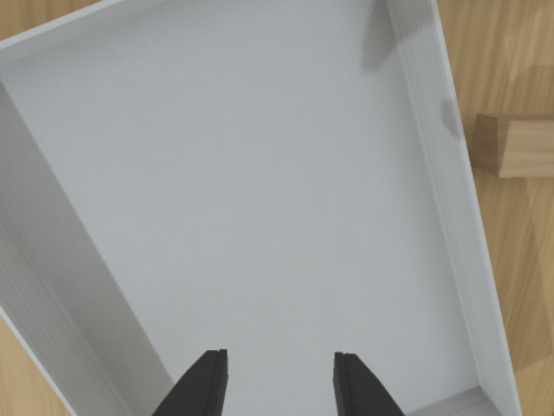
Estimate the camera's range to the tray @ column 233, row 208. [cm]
21.8
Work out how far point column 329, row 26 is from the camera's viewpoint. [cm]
19.9
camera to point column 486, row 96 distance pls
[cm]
22.2
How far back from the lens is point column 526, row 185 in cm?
24.0
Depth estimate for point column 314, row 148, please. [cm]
21.5
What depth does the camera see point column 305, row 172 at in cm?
21.8
